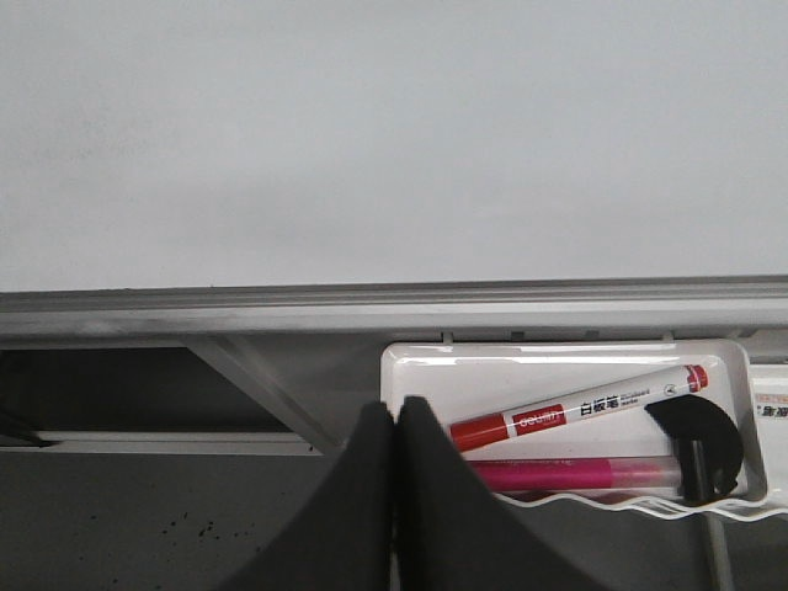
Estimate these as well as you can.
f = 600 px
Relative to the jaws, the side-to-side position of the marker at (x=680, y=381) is 0.16 m to the right.
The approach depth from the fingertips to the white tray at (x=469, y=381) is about 0.21 m.
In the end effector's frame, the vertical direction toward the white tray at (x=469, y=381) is down.
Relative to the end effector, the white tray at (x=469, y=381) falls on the right.
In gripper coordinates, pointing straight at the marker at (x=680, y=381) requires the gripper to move down.
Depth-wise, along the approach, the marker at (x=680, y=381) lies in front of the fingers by 0.19 m.
